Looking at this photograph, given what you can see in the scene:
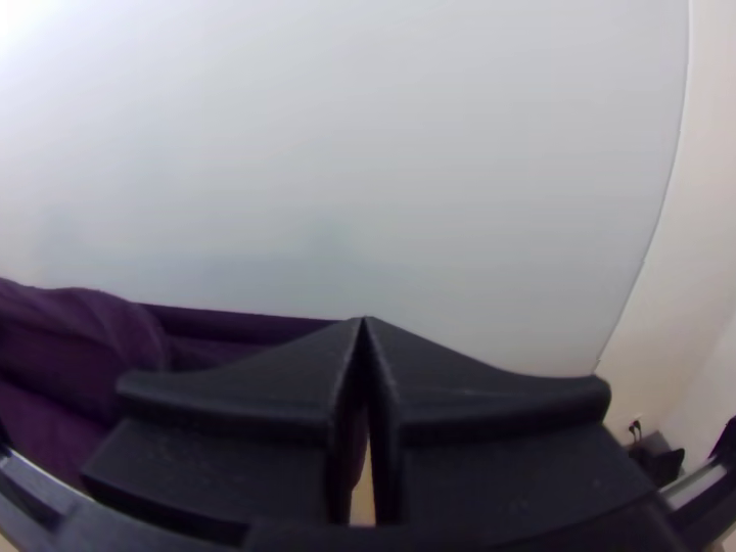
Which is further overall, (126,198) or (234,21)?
(126,198)

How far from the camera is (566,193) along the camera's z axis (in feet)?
1.164

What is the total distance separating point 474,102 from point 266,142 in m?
0.223

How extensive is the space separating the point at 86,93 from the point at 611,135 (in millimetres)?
673

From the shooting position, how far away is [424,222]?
0.379 m

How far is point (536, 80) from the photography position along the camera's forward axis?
296 mm

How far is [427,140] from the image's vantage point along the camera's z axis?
13.24 inches

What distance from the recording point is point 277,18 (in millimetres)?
277

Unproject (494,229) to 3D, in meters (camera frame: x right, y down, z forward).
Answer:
(0.144, -0.051, 0.380)

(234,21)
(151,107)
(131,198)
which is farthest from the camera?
(131,198)

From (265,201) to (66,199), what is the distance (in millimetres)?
357

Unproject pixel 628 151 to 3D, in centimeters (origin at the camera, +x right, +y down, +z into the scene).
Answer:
(32.1, -14.1, 32.3)

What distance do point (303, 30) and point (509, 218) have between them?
0.995ft

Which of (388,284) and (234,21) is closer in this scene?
(234,21)

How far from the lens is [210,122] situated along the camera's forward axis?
0.332 metres

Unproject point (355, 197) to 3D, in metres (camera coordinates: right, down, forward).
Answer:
(-0.014, -0.083, 0.369)

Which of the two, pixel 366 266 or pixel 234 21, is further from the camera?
pixel 366 266

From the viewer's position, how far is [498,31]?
0.274m

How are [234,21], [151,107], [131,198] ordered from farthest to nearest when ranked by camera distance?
1. [131,198]
2. [151,107]
3. [234,21]

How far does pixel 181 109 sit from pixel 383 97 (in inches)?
9.03

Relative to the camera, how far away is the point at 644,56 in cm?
26.0

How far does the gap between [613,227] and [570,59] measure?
0.219 m

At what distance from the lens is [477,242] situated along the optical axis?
38.8 centimetres
